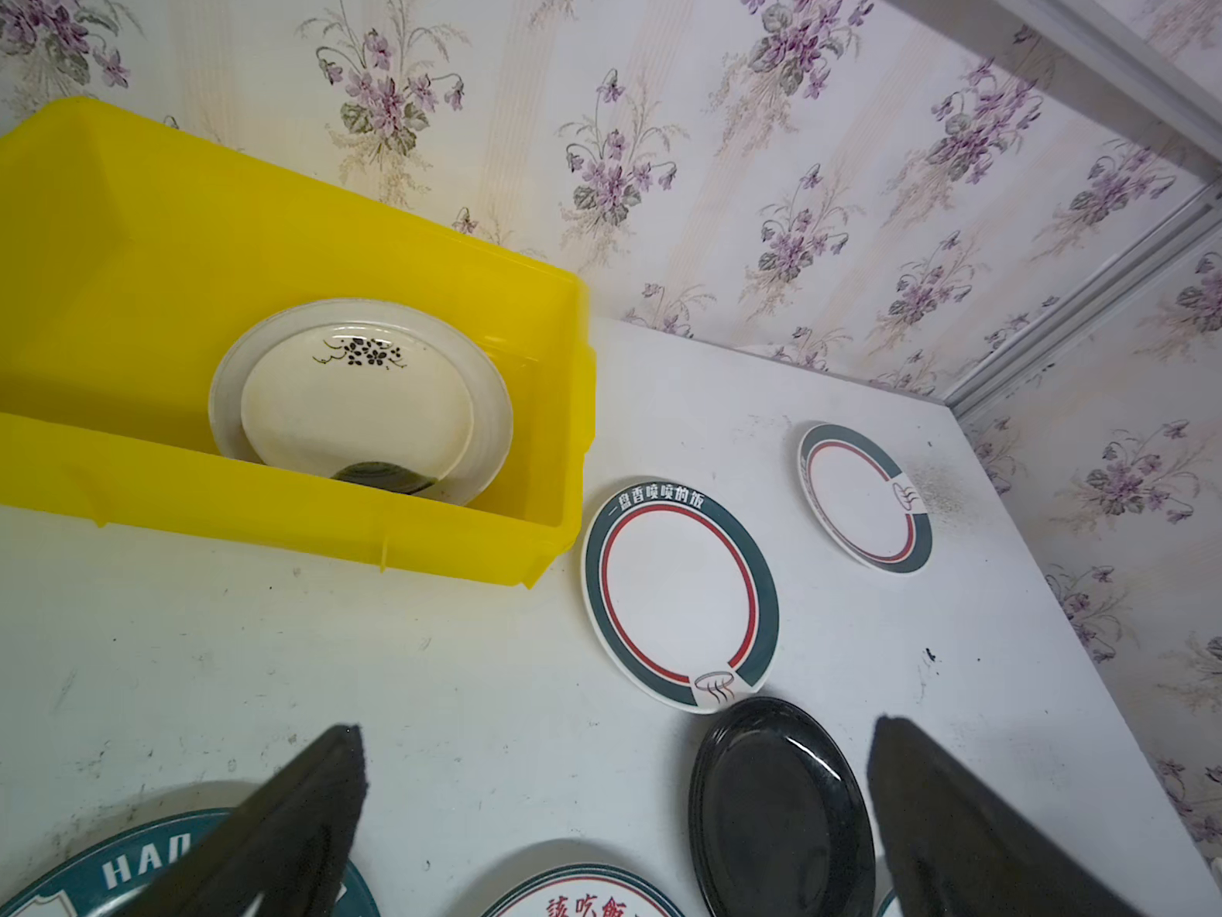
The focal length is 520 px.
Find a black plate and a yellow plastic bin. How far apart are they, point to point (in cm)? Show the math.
Black plate: at (778, 816), depth ≈ 36.4 cm
Yellow plastic bin: at (91, 248), depth ≈ 37.3 cm
Difference across the image ≈ 61.6 cm
Depth difference = 37.3 - 36.4 = 0.9 cm
Total distance = sqrt(difference across the image^2 + depth difference^2) = sqrt(61.6^2 + 0.9^2) = 61.6 cm
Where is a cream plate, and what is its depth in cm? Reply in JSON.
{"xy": [355, 390], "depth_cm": 40.0}
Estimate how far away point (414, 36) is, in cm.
42.3
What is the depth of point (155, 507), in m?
0.287
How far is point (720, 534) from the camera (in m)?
0.475
